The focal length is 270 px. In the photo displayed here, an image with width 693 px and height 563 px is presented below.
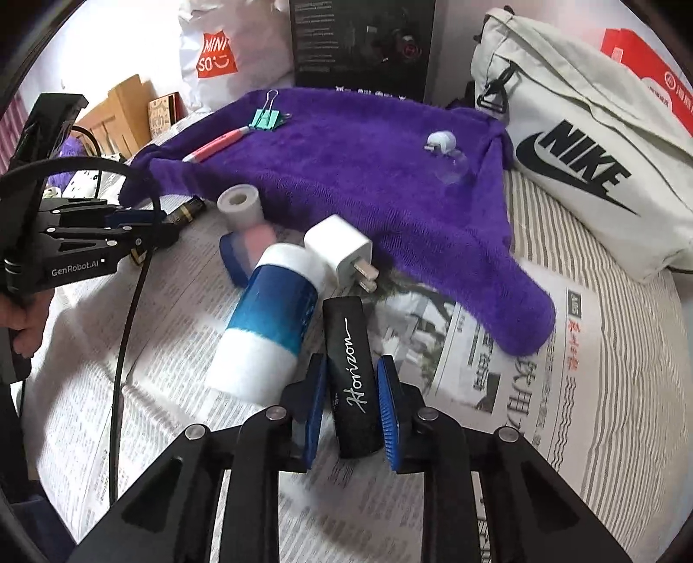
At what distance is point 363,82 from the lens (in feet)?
0.963

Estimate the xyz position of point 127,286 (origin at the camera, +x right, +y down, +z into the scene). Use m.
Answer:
(-0.174, -0.007, 0.151)

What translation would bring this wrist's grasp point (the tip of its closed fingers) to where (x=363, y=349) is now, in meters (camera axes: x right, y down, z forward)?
(0.004, -0.012, -0.009)

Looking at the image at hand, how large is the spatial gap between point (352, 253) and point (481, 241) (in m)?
0.065

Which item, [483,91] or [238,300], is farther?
[483,91]

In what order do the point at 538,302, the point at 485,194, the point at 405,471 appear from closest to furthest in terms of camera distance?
the point at 405,471
the point at 538,302
the point at 485,194

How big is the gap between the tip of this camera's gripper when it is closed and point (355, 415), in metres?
0.029

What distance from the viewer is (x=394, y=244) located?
5.56 inches

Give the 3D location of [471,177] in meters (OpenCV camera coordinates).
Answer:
(0.106, -0.104, 0.202)

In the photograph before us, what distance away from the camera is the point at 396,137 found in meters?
0.242

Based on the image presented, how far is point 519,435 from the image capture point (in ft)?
0.199

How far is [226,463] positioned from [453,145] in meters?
0.289

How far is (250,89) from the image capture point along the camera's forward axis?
12.13 inches

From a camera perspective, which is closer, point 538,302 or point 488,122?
point 538,302

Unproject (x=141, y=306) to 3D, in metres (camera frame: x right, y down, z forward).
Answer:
(-0.146, 0.008, 0.142)

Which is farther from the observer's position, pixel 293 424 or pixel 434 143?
pixel 434 143

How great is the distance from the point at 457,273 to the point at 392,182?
104 mm

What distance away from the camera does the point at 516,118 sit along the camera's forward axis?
0.606ft

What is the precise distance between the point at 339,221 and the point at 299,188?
3.2 centimetres

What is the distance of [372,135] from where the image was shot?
9.65 inches

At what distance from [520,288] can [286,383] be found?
11.6 centimetres

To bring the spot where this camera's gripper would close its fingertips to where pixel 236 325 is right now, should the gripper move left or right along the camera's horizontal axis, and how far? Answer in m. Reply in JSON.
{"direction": "left", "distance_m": 0.050}

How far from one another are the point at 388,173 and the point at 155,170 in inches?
8.95

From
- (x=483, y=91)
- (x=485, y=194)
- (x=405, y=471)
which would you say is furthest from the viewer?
(x=483, y=91)

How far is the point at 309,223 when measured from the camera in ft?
0.533

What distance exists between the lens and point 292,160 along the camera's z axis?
0.217m

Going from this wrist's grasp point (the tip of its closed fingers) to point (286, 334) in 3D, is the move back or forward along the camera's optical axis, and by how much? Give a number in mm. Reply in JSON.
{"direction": "back", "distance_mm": 25}
